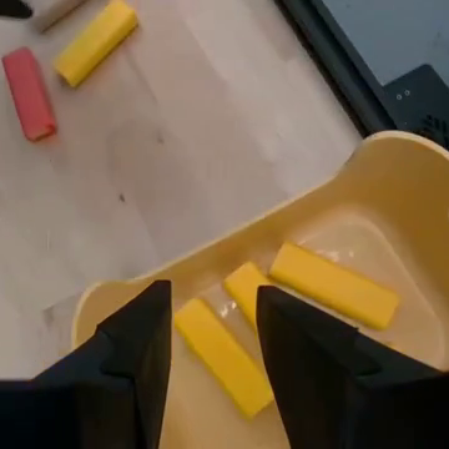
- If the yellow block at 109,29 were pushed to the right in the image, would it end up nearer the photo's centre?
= yes
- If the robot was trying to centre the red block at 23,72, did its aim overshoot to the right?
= yes
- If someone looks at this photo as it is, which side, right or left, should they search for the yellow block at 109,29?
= left
